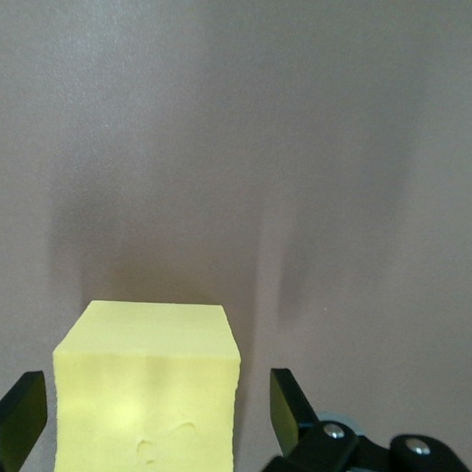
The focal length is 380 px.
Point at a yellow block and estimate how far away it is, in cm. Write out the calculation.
Location: (147, 373)
Endpoints: (56, 386), (236, 386)
Size in the image = 236 - 56 = 180 px
Physical size ~ 5.8 cm
Distance = focal length * physical size / size in the image = 380 * 5.8 / 180 = 12.2 cm
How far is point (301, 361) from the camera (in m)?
0.185
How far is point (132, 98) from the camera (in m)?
0.169
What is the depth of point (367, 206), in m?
0.176
